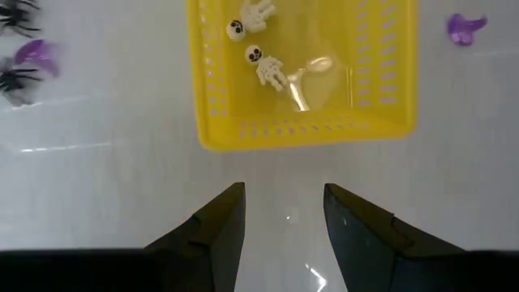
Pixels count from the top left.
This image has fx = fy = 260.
Counting pixel columns from the left edge, does the black spider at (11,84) come before the middle column?
Answer: yes
If x were measured rightward from the left edge, which of the black spider and the image centre would have the higher x, the object or the centre?
Answer: the centre
